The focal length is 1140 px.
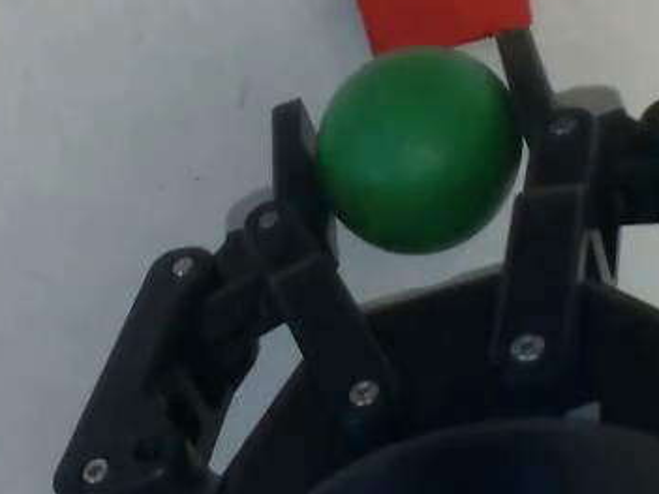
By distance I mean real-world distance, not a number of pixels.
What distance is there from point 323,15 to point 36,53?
10.9cm

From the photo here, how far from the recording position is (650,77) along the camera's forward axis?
1.355ft

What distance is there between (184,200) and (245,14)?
0.088m

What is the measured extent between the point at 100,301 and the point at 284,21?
16.3 cm

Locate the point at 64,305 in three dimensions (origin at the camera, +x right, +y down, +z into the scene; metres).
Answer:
(-0.118, 0.026, 0.504)

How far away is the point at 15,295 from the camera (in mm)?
503

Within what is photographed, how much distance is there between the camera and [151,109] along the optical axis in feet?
1.433

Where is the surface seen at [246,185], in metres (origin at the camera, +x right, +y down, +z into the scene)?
(-0.033, -0.025, 0.455)

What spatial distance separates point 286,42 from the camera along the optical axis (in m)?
0.414

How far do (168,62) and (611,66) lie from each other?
159 millimetres

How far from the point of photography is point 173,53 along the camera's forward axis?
1.379 ft

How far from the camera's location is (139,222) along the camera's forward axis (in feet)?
1.545

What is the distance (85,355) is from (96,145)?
119 millimetres

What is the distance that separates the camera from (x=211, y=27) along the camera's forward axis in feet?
1.354

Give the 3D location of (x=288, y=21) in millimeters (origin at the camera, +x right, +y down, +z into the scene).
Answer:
(-15, -80, 409)

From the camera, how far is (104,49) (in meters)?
0.422

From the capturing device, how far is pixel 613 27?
1.320ft
